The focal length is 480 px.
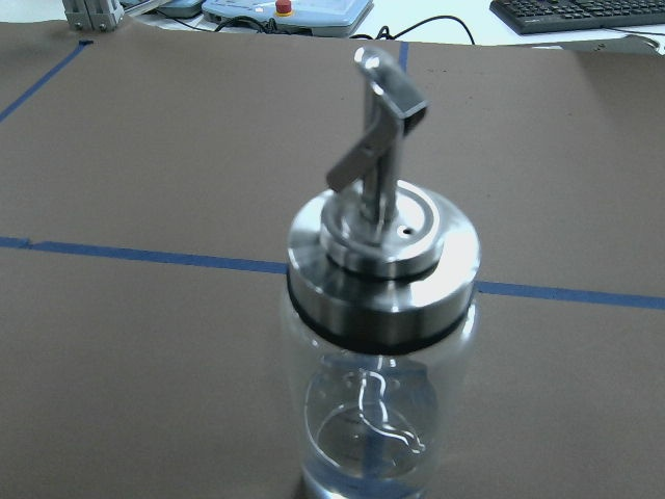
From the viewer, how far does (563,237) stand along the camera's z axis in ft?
1.192

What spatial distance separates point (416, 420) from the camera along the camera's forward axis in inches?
5.90

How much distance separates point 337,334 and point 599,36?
975 mm

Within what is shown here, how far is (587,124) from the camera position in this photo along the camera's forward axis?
18.71 inches

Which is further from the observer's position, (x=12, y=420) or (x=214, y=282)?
(x=214, y=282)

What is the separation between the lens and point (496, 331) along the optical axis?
0.998 ft

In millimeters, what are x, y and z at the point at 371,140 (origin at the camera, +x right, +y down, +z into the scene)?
(8, -24, 106)

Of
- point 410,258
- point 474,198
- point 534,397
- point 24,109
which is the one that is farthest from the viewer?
point 24,109

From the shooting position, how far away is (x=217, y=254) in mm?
351

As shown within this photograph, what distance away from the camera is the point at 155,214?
1.252 feet

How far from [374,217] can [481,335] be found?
20.8 cm

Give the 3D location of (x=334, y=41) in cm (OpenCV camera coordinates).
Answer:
(0.0, -26.5, 61.5)

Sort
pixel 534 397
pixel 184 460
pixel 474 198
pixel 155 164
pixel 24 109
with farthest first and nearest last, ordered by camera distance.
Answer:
pixel 24 109 > pixel 155 164 > pixel 474 198 > pixel 534 397 > pixel 184 460

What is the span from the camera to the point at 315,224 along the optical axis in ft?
0.427

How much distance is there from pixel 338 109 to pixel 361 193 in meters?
0.392

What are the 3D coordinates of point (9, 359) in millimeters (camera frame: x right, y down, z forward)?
(-195, 67, 289)

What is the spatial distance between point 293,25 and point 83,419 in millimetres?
760

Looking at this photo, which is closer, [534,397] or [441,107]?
[534,397]

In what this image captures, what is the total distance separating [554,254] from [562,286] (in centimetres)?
3.1

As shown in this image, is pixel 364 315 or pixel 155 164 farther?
pixel 155 164

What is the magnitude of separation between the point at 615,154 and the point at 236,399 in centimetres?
39.5

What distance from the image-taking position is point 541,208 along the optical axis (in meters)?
0.387

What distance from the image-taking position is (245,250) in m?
0.355
